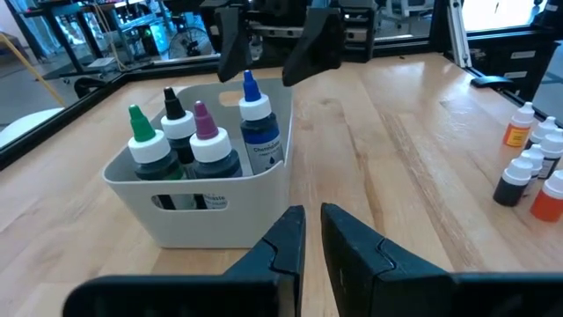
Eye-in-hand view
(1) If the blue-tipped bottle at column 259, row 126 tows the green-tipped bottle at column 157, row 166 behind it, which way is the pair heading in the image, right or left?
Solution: Right
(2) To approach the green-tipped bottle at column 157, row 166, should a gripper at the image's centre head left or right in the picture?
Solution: Left
